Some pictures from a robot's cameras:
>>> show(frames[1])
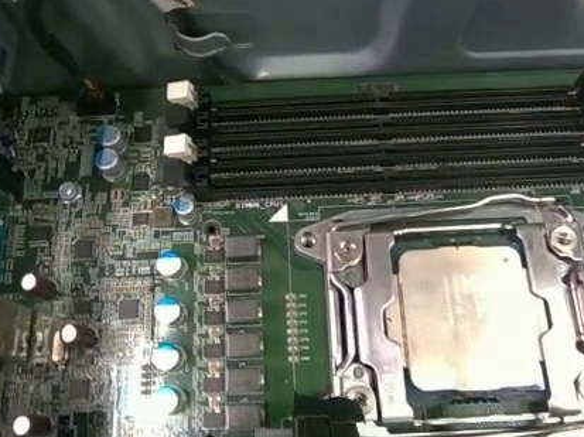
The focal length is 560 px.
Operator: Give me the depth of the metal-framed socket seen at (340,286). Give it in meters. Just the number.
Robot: 0.179
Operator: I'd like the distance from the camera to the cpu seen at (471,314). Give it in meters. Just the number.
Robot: 0.172
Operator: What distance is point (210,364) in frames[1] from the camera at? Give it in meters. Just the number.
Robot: 0.176
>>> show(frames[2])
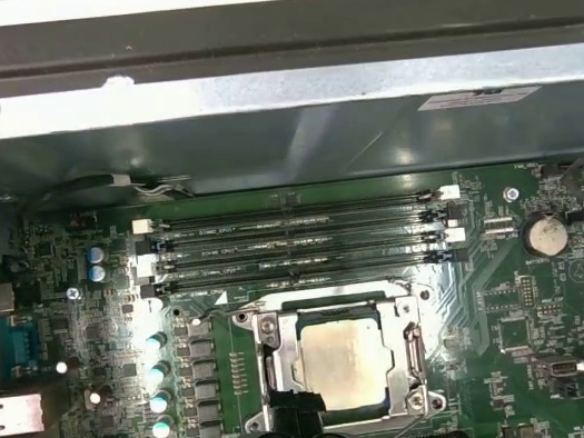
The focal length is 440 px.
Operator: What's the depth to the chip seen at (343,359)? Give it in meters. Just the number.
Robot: 0.215
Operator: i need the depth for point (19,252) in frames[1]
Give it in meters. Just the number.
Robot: 0.190
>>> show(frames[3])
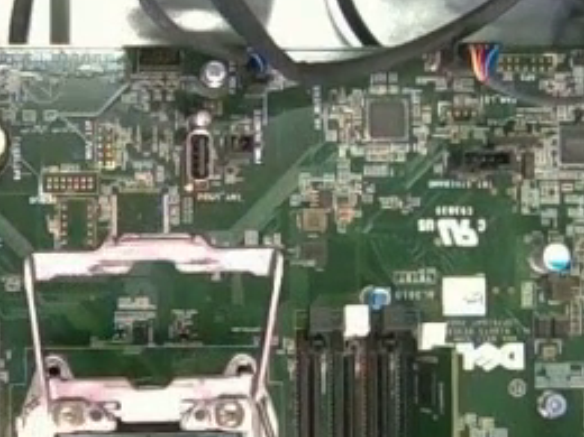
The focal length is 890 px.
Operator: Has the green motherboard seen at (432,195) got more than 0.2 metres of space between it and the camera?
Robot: yes
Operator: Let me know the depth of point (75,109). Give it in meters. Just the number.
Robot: 0.261
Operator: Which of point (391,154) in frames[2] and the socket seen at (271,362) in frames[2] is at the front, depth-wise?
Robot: point (391,154) in frames[2]
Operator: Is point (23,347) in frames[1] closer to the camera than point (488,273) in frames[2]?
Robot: yes
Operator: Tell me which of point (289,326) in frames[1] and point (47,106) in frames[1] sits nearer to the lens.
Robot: point (289,326) in frames[1]
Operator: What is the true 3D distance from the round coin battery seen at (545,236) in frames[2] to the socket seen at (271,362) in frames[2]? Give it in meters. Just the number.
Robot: 0.154
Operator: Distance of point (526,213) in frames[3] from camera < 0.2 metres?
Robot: no
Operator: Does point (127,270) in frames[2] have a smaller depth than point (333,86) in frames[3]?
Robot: yes
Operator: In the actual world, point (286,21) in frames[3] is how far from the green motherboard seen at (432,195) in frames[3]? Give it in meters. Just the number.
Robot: 0.072
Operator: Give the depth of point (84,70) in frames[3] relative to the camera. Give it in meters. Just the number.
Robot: 0.263
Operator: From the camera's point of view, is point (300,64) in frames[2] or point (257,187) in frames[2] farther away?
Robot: point (257,187) in frames[2]
